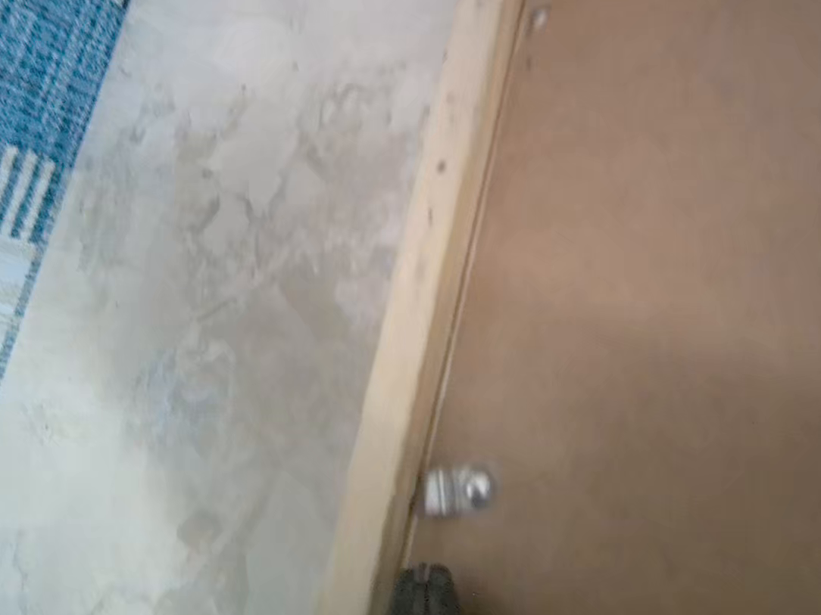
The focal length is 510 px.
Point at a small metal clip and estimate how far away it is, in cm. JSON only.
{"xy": [458, 491], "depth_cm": 11.0}
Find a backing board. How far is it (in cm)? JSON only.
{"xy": [803, 337], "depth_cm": 7.8}
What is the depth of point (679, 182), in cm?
9.5
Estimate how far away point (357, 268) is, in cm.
15.3
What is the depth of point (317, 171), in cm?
17.7
